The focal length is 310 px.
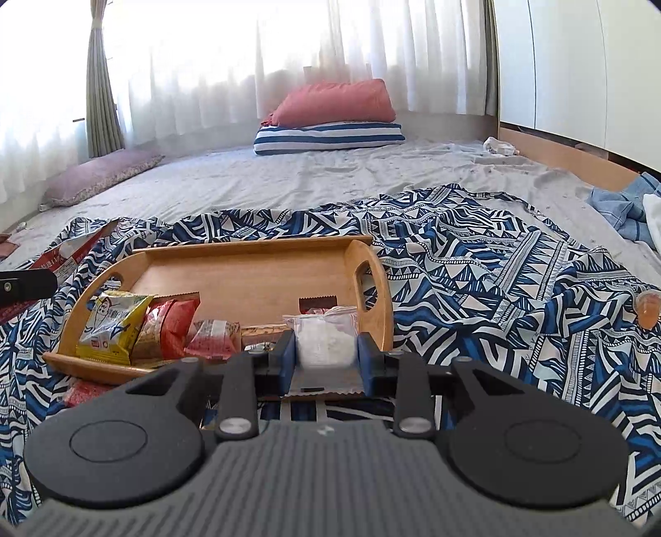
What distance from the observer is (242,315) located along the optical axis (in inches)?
12.21

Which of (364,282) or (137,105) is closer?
(364,282)

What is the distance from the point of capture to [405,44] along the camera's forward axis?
127.1 cm

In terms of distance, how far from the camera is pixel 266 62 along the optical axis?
1.342 metres

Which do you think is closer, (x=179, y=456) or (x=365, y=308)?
(x=179, y=456)

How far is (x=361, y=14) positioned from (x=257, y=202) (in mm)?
1320

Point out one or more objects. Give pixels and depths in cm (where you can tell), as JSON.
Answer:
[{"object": "red bar", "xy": [320, 304]}, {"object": "red-orange packet", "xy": [170, 326], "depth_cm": 24.4}, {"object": "blue-and-white patterned cloth", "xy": [475, 289], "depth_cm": 32.1}, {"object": "small red packet", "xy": [212, 338], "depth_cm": 24.2}, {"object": "yellow packet", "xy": [113, 326], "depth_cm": 23.5}, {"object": "orange jelly cup", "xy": [648, 308]}]

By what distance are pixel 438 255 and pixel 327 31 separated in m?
1.473

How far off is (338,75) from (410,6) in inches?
23.03

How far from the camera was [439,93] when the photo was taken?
1392 millimetres

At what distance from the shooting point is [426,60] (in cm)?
130.7

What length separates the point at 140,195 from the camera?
87.3 cm

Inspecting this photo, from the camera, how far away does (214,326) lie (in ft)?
0.830

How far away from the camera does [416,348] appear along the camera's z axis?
0.812ft

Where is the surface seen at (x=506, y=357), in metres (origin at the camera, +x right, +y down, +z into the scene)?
(0.159, 0.083, 0.232)

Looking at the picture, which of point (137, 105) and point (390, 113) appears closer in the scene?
point (390, 113)

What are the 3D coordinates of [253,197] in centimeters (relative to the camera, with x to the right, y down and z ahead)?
(-17.3, -15.6, 69.5)

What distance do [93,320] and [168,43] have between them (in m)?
1.741
